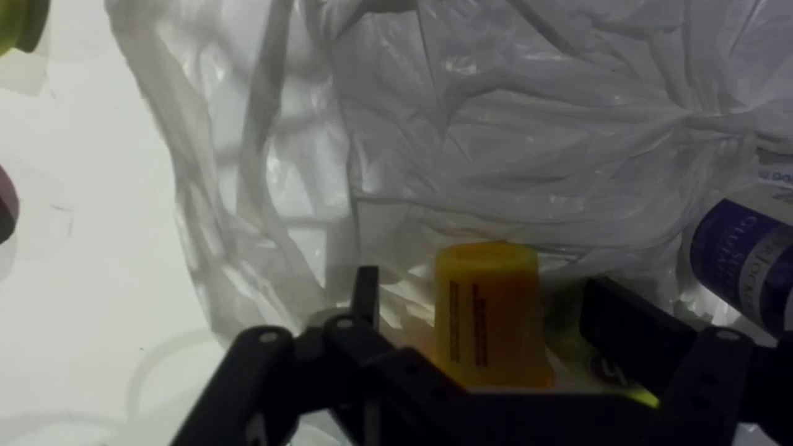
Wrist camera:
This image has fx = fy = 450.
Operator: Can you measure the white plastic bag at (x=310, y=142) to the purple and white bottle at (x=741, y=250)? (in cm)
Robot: 14.9 cm.
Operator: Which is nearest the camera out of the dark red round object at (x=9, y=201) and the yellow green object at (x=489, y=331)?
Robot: The yellow green object.
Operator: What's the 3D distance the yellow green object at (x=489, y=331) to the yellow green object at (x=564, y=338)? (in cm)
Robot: 4.8 cm.
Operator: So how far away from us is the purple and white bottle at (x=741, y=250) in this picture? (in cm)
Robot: 14.9 cm.
